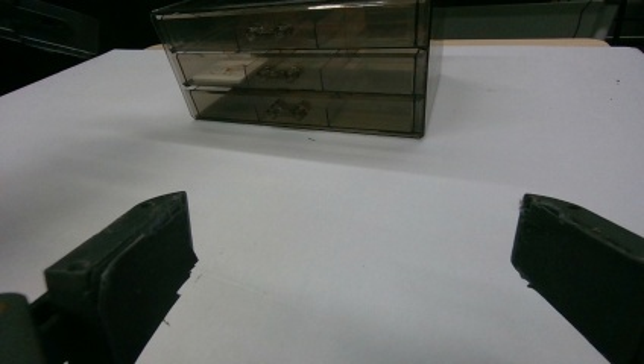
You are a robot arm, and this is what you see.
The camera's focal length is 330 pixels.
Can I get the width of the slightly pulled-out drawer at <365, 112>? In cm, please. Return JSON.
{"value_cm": 3.0}
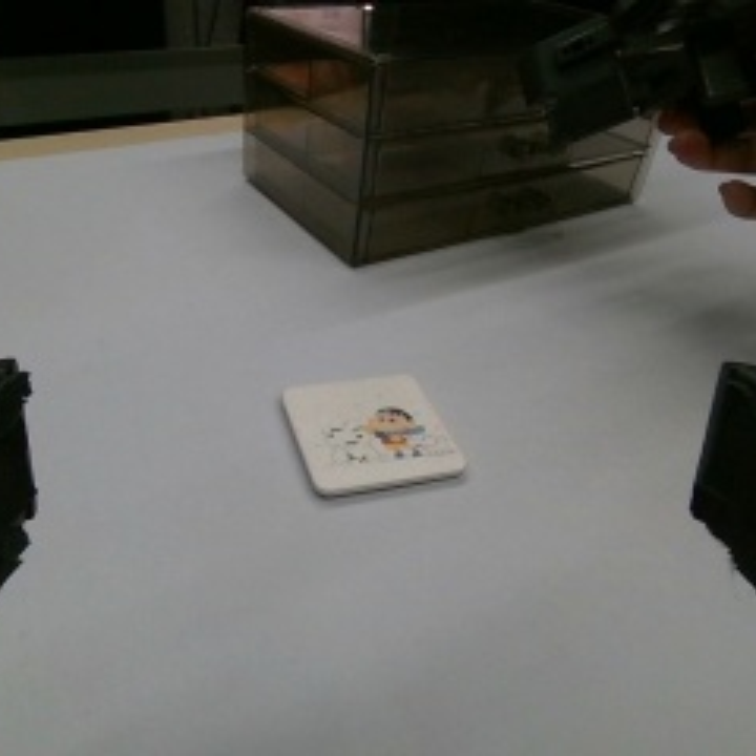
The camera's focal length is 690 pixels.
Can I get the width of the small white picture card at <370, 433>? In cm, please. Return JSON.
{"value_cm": 5.5}
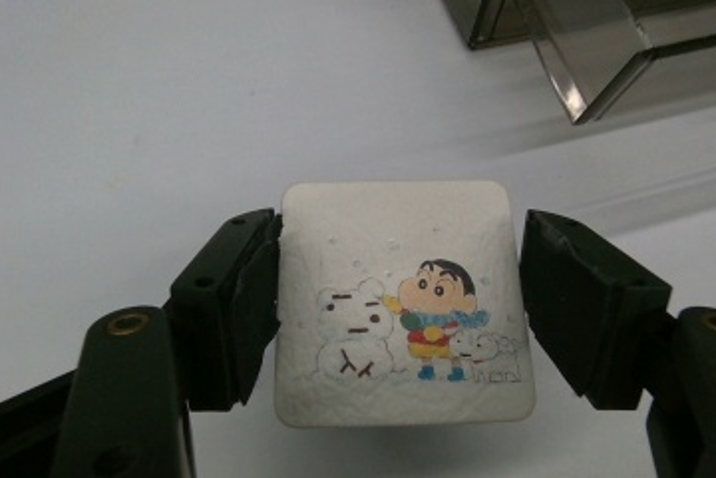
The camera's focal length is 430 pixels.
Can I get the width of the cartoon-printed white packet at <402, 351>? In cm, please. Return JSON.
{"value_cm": 5.1}
